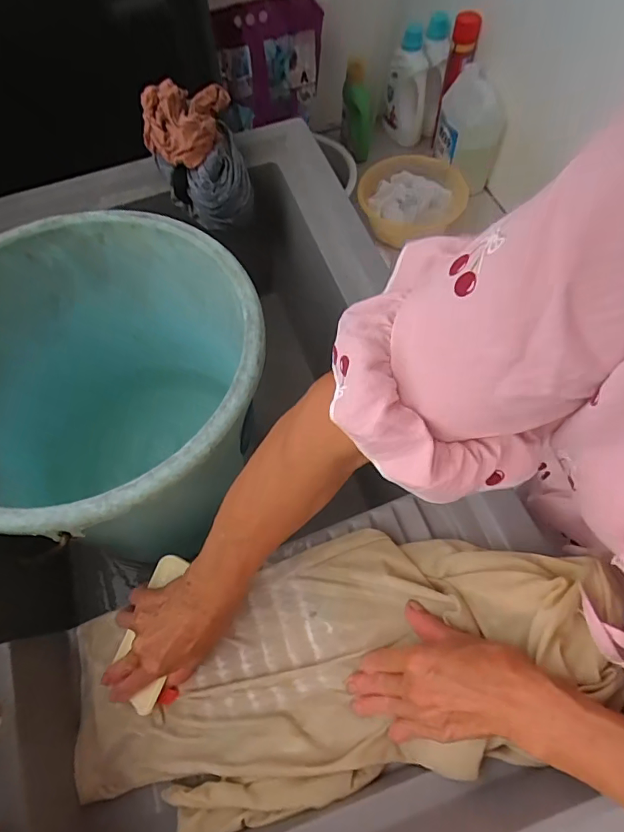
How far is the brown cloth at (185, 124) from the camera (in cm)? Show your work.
Edge pixels: (172, 80), (172, 166)
Actual size ≈ 9.9 cm
Size in pixels = 166 − 80 = 86 px
Focal length ≈ 470 px
Distance from the camera = focal length × actual size ÷ size in pixels = 470 × 9.9 ÷ 86 = 54.1 cm
